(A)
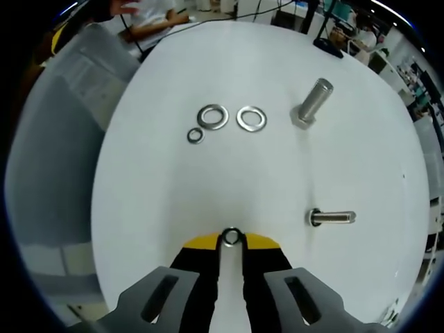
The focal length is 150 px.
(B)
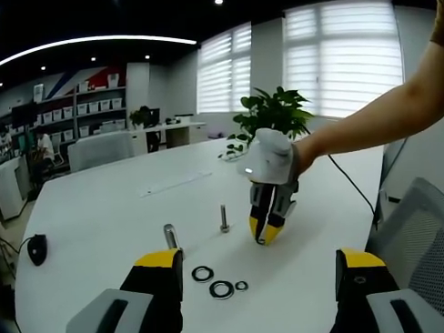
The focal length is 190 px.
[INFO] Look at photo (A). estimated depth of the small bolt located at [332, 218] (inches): 4
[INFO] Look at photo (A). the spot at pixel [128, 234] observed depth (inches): 5
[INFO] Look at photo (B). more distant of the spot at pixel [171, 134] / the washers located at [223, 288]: spot at pixel [171, 134]
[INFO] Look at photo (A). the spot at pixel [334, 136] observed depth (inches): 6
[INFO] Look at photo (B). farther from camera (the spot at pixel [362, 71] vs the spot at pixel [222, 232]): spot at pixel [362, 71]
